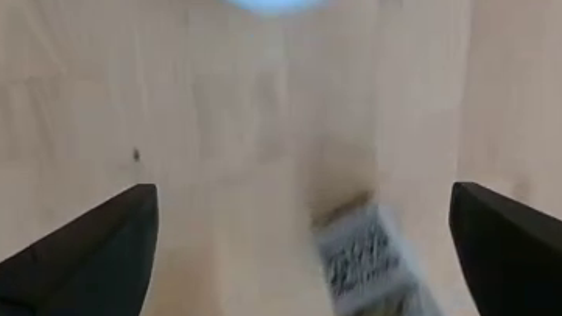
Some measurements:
If I drew a straight line from the point at column 81, row 248 to the point at column 413, row 285, how long would it be?
[A] 368 mm
[B] 179 mm
[B] 179 mm
What's the distance to the point at column 413, row 285 from the camera position?
[A] 108 mm
[B] 225 mm
[B] 225 mm
In terms of distance to the camera, which is greater: the point at column 464, row 310 or the point at column 81, row 248?
[A] the point at column 464, row 310
[B] the point at column 81, row 248
[A] the point at column 464, row 310
Is the point at column 97, row 122 in excess of 400 mm from the lens?
[A] Yes
[B] No
[B] No
Range to the point at column 263, row 293?
[A] 47 mm
[B] 315 mm
[C] 167 mm
[D] 89 mm
[B] 315 mm
how far is the point at column 240, row 193 from the point at column 432, row 159 in real life
[A] 182 mm
[B] 108 mm
[C] 64 mm
[D] 38 mm
[B] 108 mm
how far is the point at column 97, row 122 from the point at column 263, row 293 in real life
[A] 49 mm
[B] 144 mm
[C] 84 mm
[D] 28 mm
[B] 144 mm
